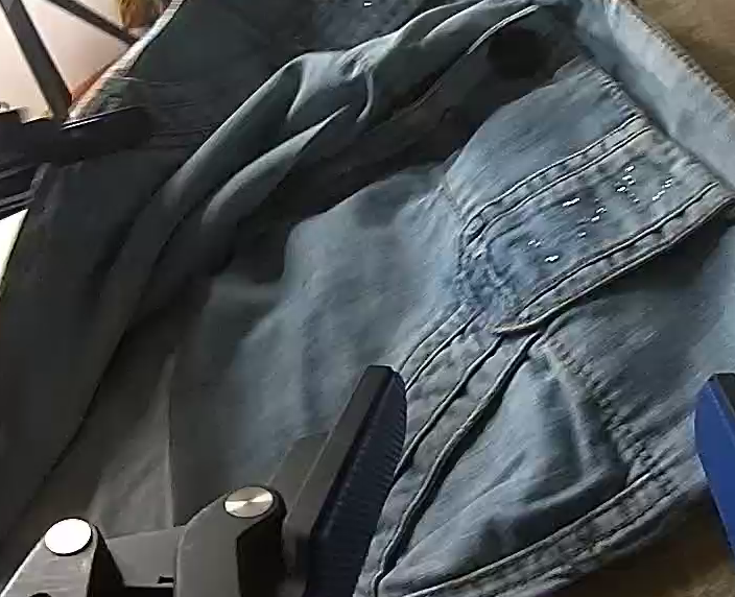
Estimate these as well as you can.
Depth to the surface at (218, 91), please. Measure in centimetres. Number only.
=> 31
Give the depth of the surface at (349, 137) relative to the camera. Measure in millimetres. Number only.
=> 271
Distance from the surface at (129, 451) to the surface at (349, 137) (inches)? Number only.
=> 7
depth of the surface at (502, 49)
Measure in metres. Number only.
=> 0.25
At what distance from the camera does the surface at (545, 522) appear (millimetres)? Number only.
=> 165
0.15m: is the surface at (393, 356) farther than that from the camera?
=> yes
